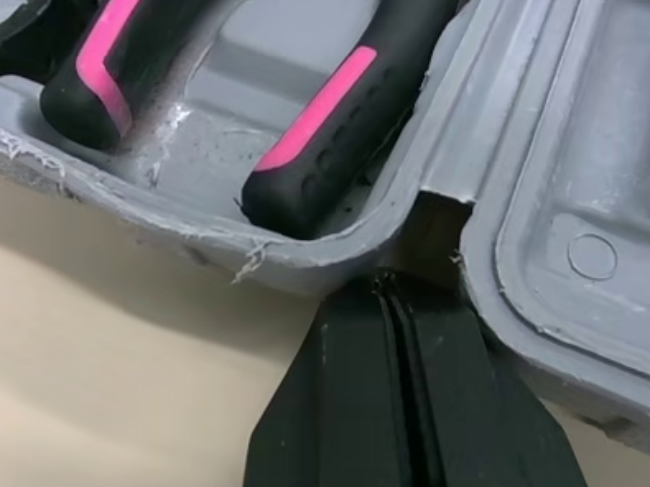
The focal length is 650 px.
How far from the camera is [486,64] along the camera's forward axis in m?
0.103

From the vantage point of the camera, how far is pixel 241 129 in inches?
4.28

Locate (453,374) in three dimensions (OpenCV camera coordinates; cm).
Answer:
(1.3, 1.4, 6.8)

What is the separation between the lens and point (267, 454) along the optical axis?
6.4 centimetres

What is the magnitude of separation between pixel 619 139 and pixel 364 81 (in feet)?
0.136

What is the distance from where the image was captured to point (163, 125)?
0.110 meters

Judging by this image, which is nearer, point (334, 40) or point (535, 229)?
point (535, 229)

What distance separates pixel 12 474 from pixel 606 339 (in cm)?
8.6

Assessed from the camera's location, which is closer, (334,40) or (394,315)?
(394,315)

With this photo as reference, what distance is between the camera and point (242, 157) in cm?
10.6

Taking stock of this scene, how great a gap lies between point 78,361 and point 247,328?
28mm

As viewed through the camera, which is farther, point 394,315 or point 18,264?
point 18,264

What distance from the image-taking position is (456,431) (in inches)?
2.39

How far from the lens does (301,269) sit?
0.275 feet

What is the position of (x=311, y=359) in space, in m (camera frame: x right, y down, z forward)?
(-0.002, 0.013, 0.074)

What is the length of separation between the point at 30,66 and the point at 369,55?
0.194ft

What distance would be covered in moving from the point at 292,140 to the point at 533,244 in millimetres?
38

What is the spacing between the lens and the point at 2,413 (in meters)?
0.101

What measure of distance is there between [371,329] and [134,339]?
0.047 meters

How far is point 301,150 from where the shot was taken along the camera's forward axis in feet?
0.312

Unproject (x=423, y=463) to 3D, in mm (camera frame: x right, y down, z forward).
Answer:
(9, 21, 61)
